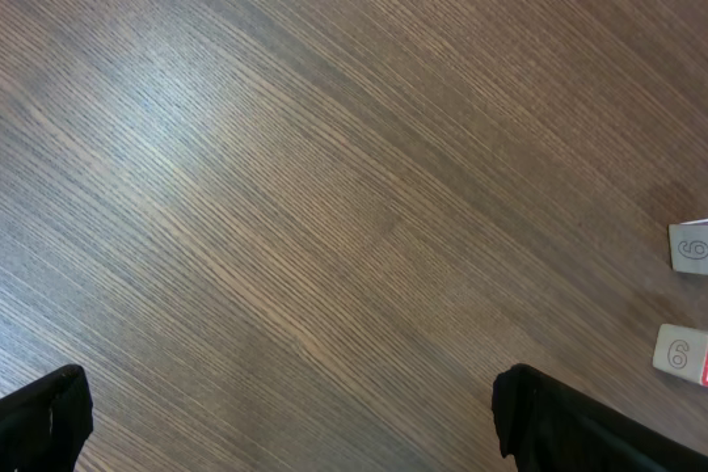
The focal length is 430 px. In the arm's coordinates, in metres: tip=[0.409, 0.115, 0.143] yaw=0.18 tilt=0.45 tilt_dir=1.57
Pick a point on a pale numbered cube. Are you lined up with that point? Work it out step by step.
Pale numbered cube: at (694, 236)
Going straight down, the gripper lands at: (275, 291)
Gap right in the picture ≈ 0.251 m
Gap up in the picture ≈ 0.035 m
Picture right, in the arm's axes = (cos(yaw), sin(yaw)) = (cos(0.18), sin(0.18)) = (0.984, 0.179)
Picture up, in the arm's axes = (-sin(yaw), cos(yaw)) = (-0.179, 0.984)
Move = gap right × picture right + gap up × picture up = 0.251 × (0.984, 0.179) + 0.035 × (-0.179, 0.984) = (0.241, 0.079) m
New position = tip + move = (0.409, 0.115) + (0.241, 0.079) = (0.650, 0.194) m
Distance to move = √(0.241² + 0.079²) = 0.254 m
Lined up (within 0.02 m)? 0.254 ≥ 0.02, so no
